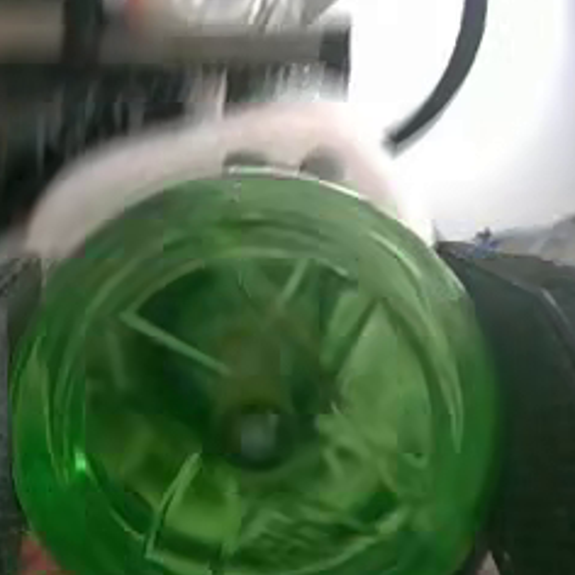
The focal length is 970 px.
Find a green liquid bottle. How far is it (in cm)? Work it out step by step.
Location: (257, 420)
Edges: (14, 451), (489, 383)
Apparent size = sqrt((489 - 14)^2 + (451 - 383)^2) = 480 px
Real size ≈ 4.1 cm
Distance from the camera = focal length * real size / apparent size = 970 * 4.1 / 480 = 8.3 cm
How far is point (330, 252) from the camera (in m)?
0.083
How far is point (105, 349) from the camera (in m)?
0.085
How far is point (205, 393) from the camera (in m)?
0.086
